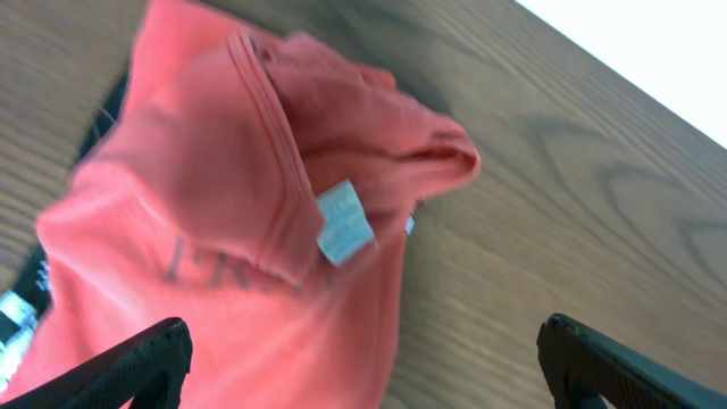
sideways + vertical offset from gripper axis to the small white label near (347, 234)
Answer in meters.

It's 0.010 m left and 0.032 m down in the gripper's frame.

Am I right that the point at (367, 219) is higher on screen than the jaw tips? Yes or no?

Yes.

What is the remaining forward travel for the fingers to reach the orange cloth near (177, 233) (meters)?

Close to 0.068 m.

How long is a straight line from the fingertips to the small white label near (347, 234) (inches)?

Close to 4.4 in.

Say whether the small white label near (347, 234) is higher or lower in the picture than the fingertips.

In the picture, the small white label near (347, 234) appears higher than the fingertips.

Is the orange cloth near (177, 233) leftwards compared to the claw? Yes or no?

yes

